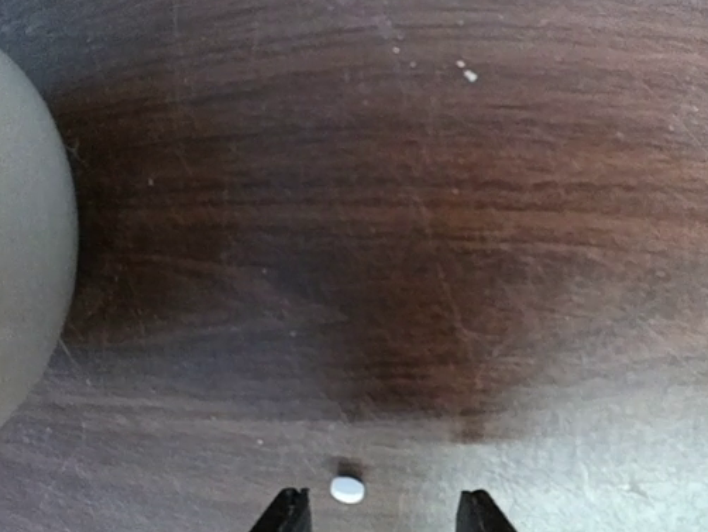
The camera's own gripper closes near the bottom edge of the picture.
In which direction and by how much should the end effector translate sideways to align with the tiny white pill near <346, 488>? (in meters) 0.010 m left or so.
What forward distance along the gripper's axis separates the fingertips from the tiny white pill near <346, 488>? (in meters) Something like 0.016 m.
